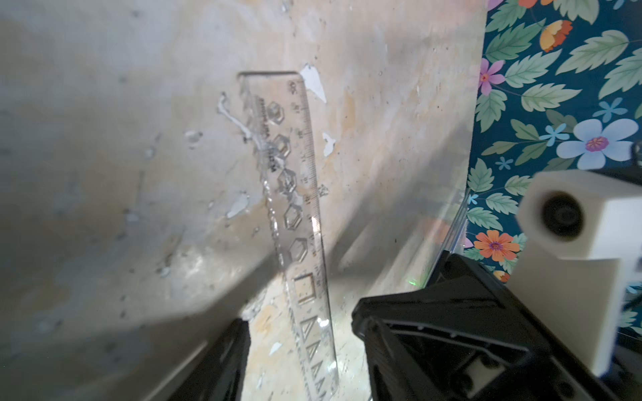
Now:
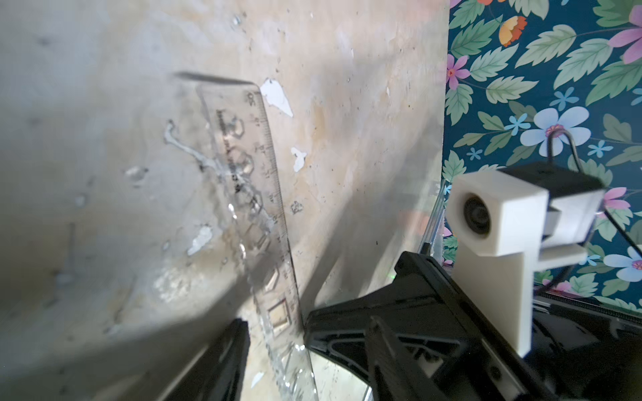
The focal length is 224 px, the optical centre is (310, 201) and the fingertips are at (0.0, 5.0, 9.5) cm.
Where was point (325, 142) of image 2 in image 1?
[353, 132]
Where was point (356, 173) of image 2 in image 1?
[381, 167]
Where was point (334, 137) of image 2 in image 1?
[363, 128]
